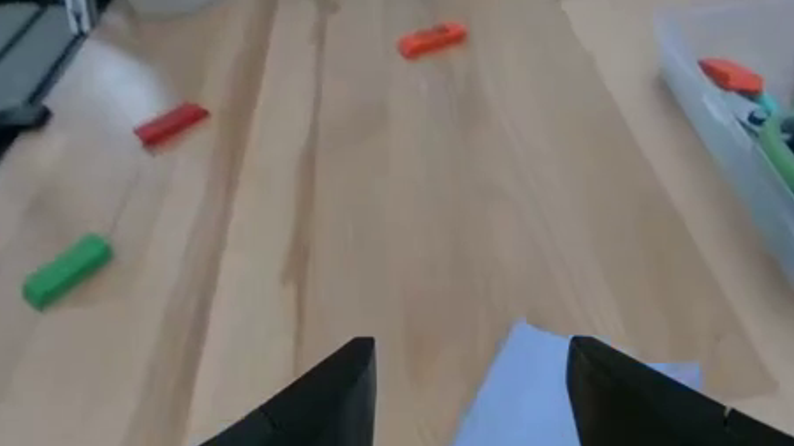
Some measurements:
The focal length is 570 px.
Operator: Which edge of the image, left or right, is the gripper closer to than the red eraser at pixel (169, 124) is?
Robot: Right
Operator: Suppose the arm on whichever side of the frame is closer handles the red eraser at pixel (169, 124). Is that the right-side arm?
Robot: No
